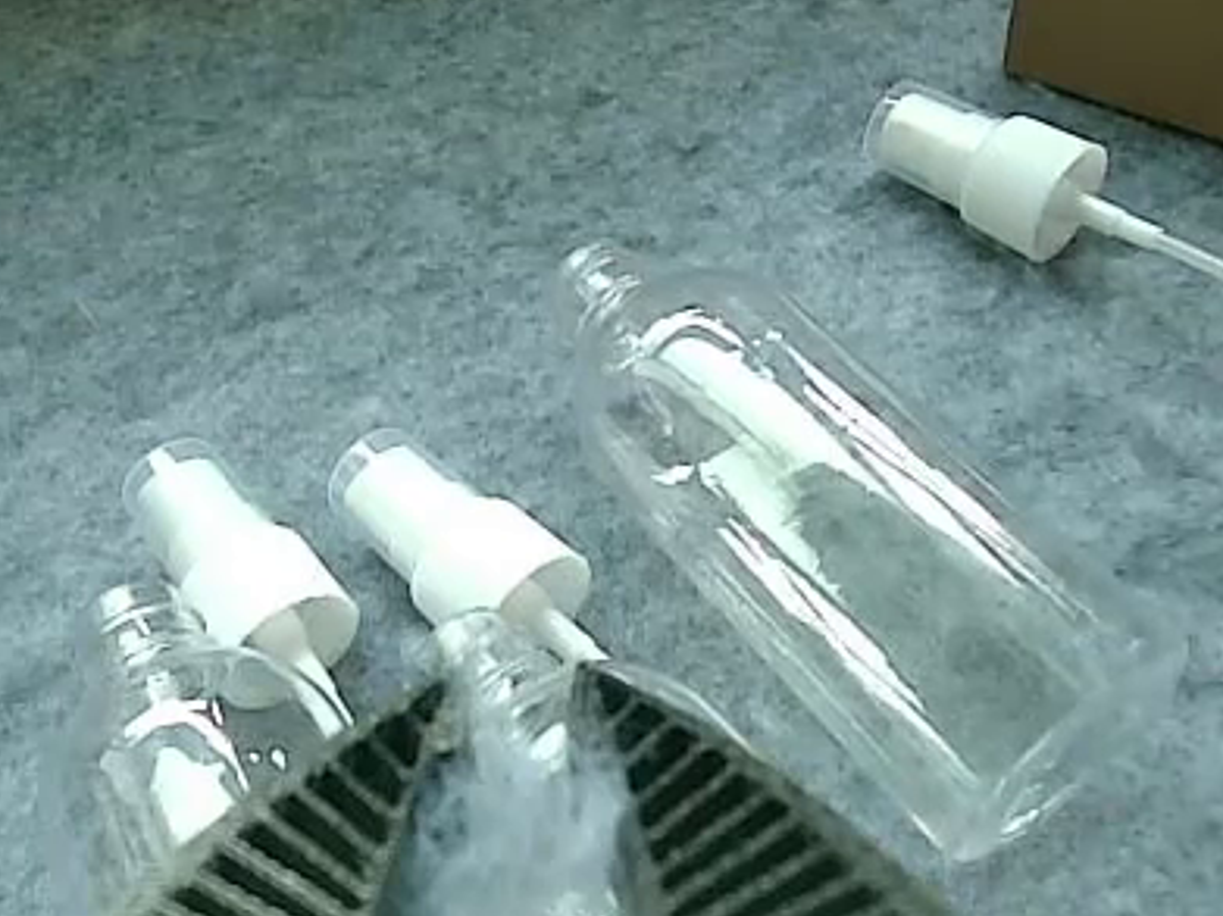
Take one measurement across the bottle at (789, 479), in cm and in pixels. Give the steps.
True size ≈ 12.1 cm
Edges: (569, 259), (1080, 770)
Size in the image = sqrt((1080 - 569)^2 + (770 - 259)^2) = 723 px
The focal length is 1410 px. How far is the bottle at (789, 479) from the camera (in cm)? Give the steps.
Depth = focal length * true size / size in the image = 1410 * 12.1 / 723 = 23.6 cm
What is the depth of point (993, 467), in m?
0.238
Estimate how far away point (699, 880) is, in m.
0.101
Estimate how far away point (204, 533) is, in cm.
21.8
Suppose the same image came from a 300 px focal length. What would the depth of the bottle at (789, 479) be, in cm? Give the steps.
Depth = focal length * true size / size in the image = 300 * 12.1 / 723 = 5.0 cm
